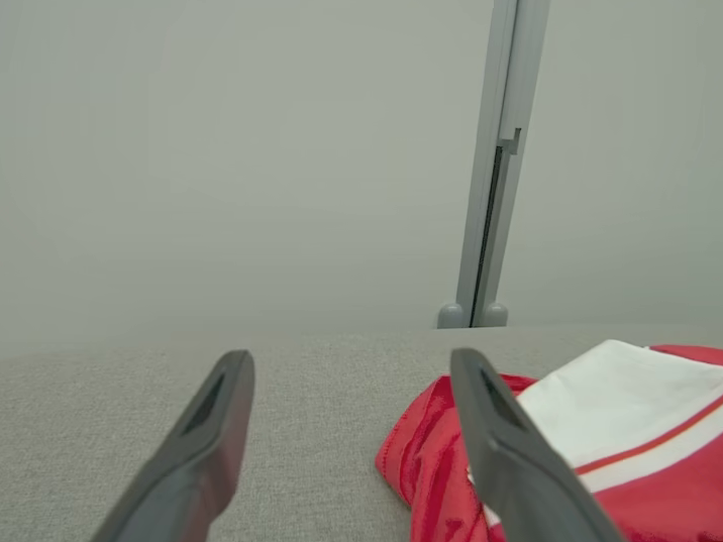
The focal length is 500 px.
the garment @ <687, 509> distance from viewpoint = 19cm
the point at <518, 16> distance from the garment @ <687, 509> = 63cm
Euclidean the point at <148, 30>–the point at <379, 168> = 32cm
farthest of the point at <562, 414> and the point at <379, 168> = the point at <379, 168>
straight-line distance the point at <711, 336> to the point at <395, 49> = 48cm
